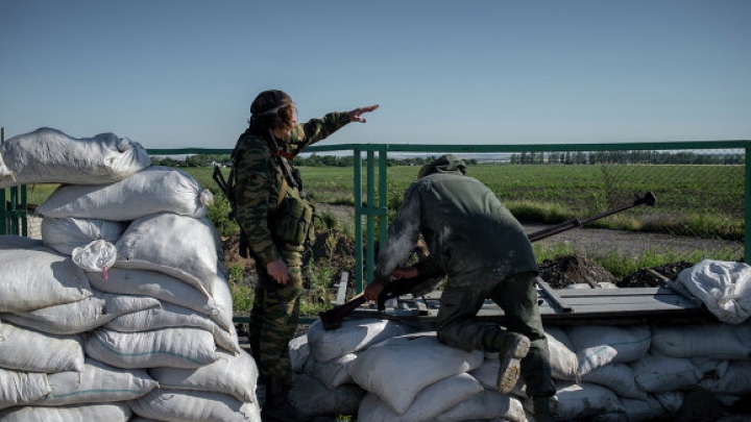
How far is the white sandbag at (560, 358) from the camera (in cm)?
367.8
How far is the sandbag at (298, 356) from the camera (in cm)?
420.3
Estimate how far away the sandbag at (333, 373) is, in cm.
381.2
